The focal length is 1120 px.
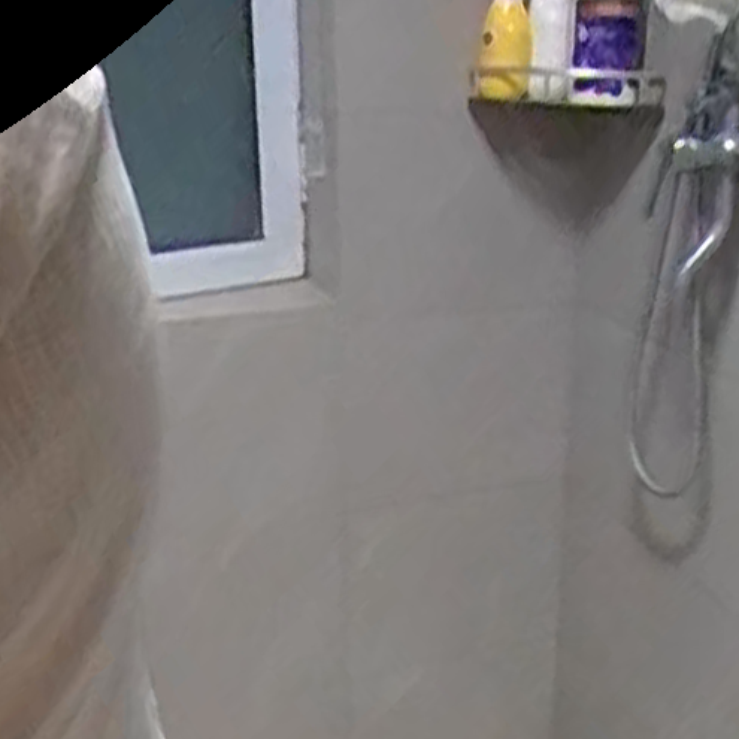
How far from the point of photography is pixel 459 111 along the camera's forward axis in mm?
1783

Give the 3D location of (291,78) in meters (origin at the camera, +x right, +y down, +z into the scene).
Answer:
(-0.125, -0.474, 1.865)

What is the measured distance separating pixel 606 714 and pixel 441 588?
1.324 ft

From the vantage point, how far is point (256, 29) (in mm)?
1897

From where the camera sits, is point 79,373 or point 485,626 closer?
point 79,373

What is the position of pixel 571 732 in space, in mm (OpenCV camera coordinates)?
(363, 655, 1981)

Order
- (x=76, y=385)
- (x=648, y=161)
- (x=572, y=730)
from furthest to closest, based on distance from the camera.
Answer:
(x=572, y=730), (x=648, y=161), (x=76, y=385)

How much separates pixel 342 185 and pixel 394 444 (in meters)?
0.469

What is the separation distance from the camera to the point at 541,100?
1730 mm

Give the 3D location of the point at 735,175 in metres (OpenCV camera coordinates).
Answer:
(0.466, -0.247, 1.417)

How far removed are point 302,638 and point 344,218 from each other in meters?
0.805

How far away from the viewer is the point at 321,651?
211.9 cm

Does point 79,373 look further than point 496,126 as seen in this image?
No

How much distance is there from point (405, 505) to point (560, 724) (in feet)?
1.614

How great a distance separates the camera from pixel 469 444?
198.6 centimetres

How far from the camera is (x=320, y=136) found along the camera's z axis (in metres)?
1.825

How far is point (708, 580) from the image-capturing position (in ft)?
5.094

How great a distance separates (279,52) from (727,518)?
103.1 centimetres

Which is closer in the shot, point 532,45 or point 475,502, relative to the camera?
point 532,45

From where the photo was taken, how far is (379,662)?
83.41 inches

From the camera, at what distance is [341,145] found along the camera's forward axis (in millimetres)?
1841

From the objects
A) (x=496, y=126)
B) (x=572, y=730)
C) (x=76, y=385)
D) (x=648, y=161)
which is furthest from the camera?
(x=572, y=730)

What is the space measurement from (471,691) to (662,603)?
548 millimetres
